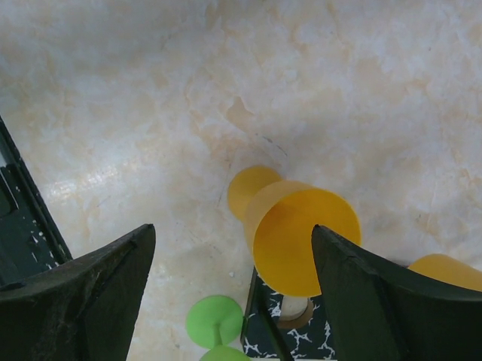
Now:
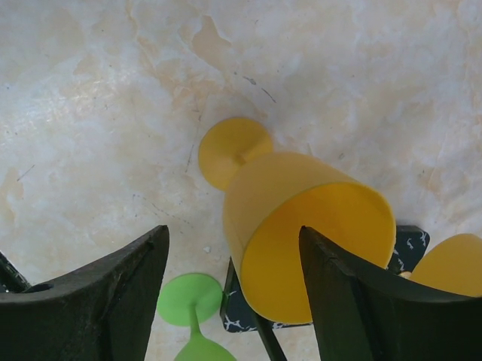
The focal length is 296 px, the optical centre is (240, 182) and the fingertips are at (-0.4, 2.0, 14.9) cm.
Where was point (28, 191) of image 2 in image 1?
[102, 215]
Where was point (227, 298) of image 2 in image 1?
[246, 321]
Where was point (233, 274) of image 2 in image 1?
[252, 297]
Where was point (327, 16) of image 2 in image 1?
[324, 95]
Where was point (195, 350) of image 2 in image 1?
[216, 353]
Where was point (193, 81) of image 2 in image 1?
[226, 139]
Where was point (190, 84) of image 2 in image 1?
[223, 141]
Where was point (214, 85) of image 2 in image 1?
[241, 142]
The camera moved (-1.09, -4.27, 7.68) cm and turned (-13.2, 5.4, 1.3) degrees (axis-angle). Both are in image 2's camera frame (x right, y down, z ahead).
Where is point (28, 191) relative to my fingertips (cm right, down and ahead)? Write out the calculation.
Match in image 1: (102, 215)
Lens distortion: small
Without the rotation = (102, 215) rotated by (13.2, -5.4, -1.3) degrees = (66, 150)
Disparity in y = 150 − 191 = -41 px
Pixels from centre = 150 − 182 = -32 px
Depth = (focal length × move down − pixels from centre × move ahead) ÷ disparity = (296 × (-4.27) − (-32) × 7.68) ÷ (-41) = (-1263.92 − (-245.76)) ÷ (-41) = -1018.16 ÷ (-41) = 24.8 cm
Right of the camera ≈ -18.0 cm
Down from the camera ≈ 0.7 cm
Offset = (right, down, depth) − fingertips = (-18.0, 0.7, 24.8) − (-0.4, 2.0, 14.9) = (-17.6, -1.3, 9.9) cm
Is that point where the fingertips would close? no
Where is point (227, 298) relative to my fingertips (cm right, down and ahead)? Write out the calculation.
Match in image 1: (246, 321)
Lens distortion: small
Without the rotation = (246, 321) rotated by (13.2, -5.4, -1.3) degrees = (221, 245)
Disparity in y = 245 − 298 = -53 px
Pixels from centre = 245 − 182 = 63 px
Depth = (focal length × move down − pixels from centre × move ahead) ÷ disparity = (296 × (-4.27) − 63 × 7.68) ÷ (-53) = (-1263.92 − 483.84) ÷ (-53) = -1747.76 ÷ (-53) = 33.0 cm
Right of the camera = (x − centre x) × depth ÷ focal length = (227 − 240) × 33.0 ÷ 296 = -1.4 cm
Down from the camera = (y − centre y) × depth ÷ focal length = (298 − 182) × 33.0 ÷ 296 = 12.9 cm
Offset = (right, down, depth) − fingertips = (-1.4, 12.9, 33.0) − (-0.4, 2.0, 14.9) = (-1.0, 10.9, 18.1) cm
Is that point where the fingertips would close? no
